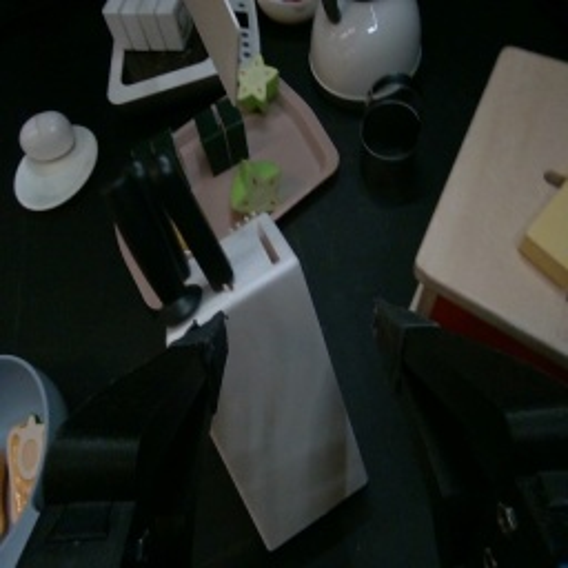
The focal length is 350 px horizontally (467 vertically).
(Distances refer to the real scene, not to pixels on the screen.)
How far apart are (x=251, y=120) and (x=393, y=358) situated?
35.7cm

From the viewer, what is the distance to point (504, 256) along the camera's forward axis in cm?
18.4

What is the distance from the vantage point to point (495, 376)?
0.084 meters

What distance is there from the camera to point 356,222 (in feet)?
1.142

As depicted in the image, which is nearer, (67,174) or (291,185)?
(291,185)

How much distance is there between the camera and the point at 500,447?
73mm

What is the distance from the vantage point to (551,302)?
6.72 inches

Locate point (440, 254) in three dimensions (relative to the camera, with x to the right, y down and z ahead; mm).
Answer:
(86, -13, 190)

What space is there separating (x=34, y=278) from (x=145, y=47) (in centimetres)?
29.7

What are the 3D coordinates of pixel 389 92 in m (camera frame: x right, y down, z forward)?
(0.105, -0.144, 0.345)

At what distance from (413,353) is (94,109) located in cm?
56.7

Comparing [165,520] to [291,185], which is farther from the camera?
[291,185]

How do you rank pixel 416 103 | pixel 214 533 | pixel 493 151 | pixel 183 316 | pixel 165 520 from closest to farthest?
pixel 165 520, pixel 183 316, pixel 493 151, pixel 214 533, pixel 416 103

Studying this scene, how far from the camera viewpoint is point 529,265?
180 mm

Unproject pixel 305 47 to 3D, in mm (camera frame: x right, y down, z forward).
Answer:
(30, -247, 480)

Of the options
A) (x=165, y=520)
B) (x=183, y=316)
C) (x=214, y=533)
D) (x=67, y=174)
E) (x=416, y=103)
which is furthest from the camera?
(x=67, y=174)

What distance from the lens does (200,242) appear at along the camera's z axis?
169mm

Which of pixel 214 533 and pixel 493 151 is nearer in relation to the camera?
pixel 493 151

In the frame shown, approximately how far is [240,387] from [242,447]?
30mm

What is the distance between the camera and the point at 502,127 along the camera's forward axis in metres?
0.218

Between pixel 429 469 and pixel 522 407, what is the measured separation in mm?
41

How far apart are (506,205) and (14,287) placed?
490mm

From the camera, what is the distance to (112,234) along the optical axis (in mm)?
408
